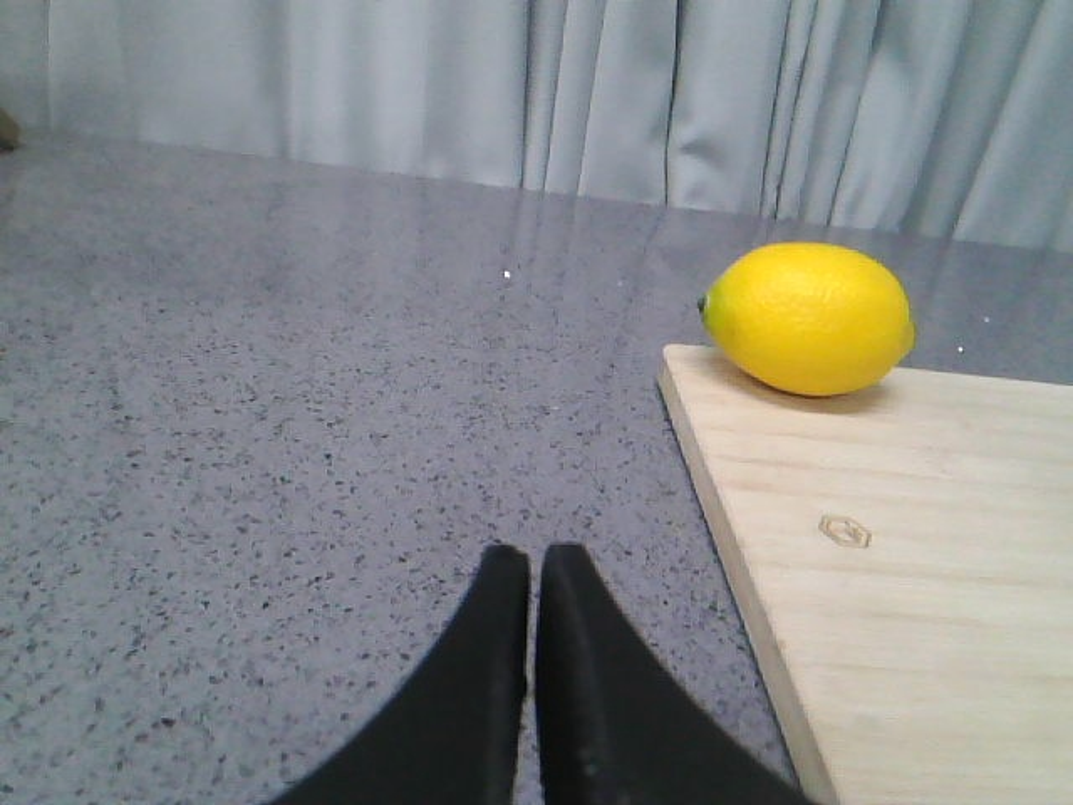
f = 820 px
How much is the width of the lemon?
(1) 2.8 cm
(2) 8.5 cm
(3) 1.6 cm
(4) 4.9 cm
2
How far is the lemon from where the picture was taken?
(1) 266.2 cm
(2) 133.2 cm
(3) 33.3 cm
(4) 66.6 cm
3
